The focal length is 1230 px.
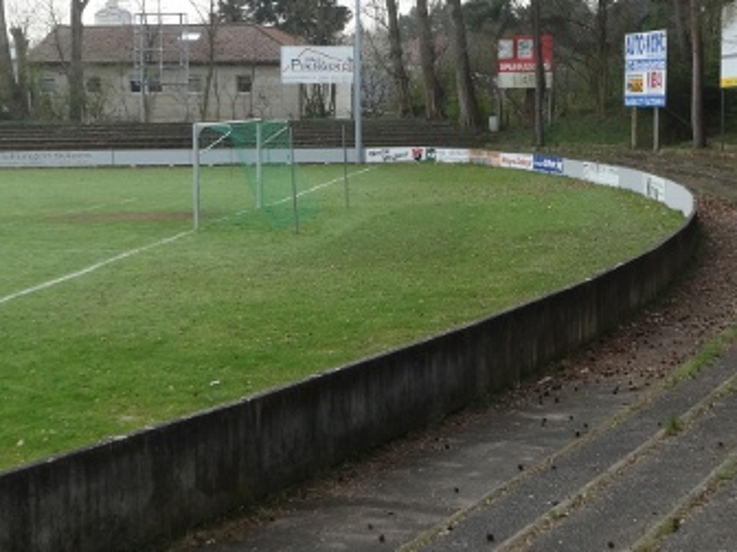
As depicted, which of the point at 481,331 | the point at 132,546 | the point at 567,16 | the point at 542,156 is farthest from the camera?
the point at 567,16

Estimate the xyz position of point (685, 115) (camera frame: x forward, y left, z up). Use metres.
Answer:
(51.05, -13.33, 6.77)

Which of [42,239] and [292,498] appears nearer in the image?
[292,498]

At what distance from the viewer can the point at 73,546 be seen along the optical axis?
25.3ft

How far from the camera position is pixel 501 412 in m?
11.8

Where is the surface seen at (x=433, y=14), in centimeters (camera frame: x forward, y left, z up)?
(6920, -369, 1476)

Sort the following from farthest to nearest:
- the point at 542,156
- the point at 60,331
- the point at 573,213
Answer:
the point at 542,156 > the point at 573,213 > the point at 60,331

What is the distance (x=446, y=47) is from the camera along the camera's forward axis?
7739cm

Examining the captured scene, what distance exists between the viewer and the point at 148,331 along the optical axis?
1510 cm

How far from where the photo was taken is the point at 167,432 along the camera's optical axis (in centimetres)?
833

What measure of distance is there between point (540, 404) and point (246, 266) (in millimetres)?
9812

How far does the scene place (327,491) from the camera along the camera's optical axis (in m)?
9.57

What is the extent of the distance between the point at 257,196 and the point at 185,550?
21983 mm

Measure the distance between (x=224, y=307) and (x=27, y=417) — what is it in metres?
5.91

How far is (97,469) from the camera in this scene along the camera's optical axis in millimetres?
7825

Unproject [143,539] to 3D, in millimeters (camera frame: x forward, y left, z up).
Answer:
(8221, 1466, -1735)

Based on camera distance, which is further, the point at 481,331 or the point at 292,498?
the point at 481,331

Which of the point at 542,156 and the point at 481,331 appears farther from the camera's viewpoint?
the point at 542,156

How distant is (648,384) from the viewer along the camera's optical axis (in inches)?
499

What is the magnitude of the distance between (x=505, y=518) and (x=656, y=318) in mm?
8668

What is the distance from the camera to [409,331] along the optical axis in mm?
14816

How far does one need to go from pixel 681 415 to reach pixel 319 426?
337 cm

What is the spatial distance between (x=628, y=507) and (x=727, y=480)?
763 mm
